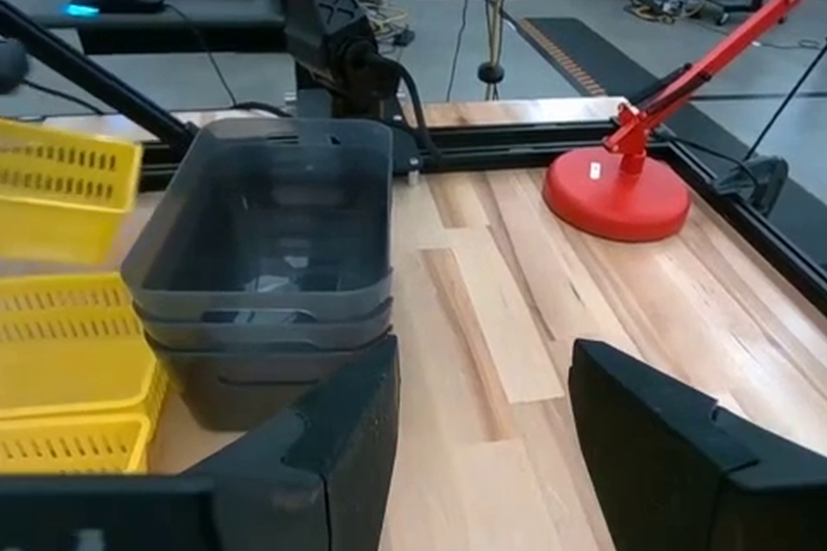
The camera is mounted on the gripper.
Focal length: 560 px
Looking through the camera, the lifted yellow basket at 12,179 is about 39 cm away.
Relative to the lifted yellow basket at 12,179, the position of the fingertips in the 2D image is lower.
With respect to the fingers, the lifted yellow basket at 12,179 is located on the left.
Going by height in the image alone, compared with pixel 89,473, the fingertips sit higher.
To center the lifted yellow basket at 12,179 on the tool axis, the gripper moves 31 cm left and 3 cm down.
